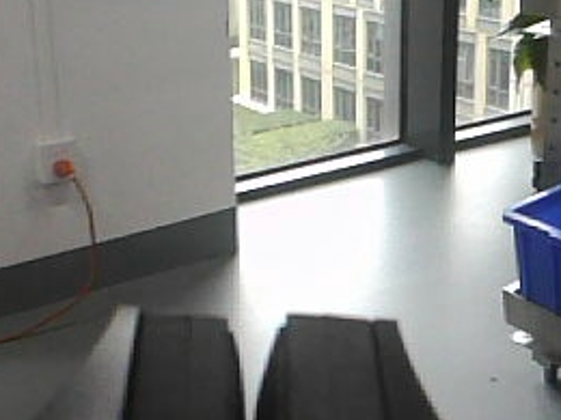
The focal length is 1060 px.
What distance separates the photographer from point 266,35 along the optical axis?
274.7cm

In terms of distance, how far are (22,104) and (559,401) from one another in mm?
1134

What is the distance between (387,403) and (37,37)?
6.734 feet

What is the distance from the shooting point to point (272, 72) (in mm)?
2787

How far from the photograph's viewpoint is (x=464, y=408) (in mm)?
1812

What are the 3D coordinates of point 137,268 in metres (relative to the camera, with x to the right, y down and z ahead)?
(-0.311, 0.126, 2.307)

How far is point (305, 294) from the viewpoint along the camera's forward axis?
2226mm

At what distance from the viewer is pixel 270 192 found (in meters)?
2.797

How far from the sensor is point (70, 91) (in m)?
2.125

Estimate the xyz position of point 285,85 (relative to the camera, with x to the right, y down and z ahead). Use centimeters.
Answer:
(1.6, -33.6, 282.6)

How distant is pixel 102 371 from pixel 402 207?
102.32 inches

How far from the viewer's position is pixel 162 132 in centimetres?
227.9

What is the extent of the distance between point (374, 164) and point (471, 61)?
0.449 metres

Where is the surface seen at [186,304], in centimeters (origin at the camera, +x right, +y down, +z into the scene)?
(-19.5, 19.7, 221.7)

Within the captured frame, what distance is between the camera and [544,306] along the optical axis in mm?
1744

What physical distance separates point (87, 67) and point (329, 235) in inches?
28.65

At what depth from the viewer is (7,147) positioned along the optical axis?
2.072 metres

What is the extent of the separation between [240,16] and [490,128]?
2.925 ft
